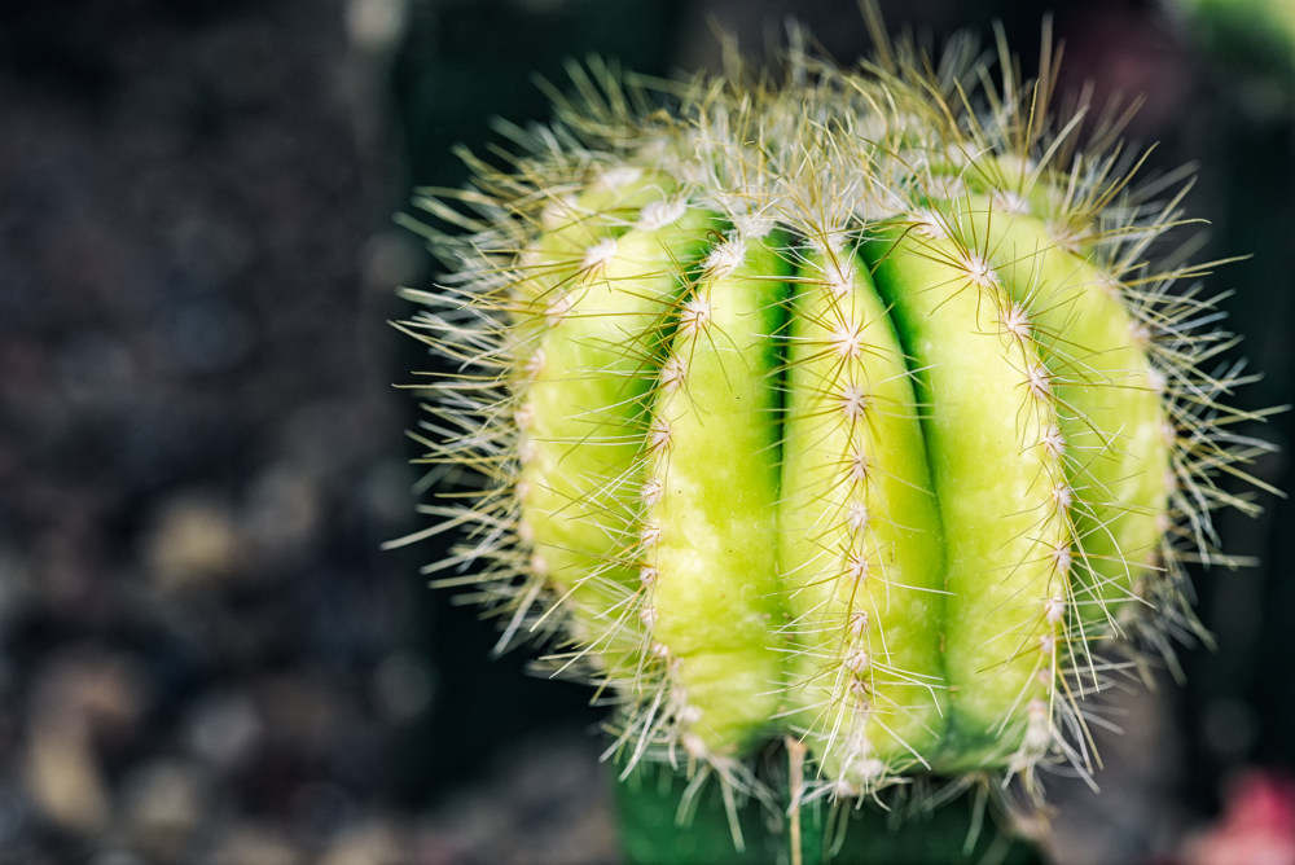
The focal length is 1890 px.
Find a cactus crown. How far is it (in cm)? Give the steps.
Position in the image: (828, 412)
Endpoints: (407, 321), (1249, 509)
Size in the image = √((1249 - 407)² + (509 - 321)²) = 863 px
Real size ≈ 6.3 cm
Depth = focal length × real size / size in the image = 1890 × 6.3 / 863 = 13.8 cm
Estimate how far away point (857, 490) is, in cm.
12.8
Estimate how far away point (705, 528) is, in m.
0.132
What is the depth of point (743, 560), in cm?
13.3
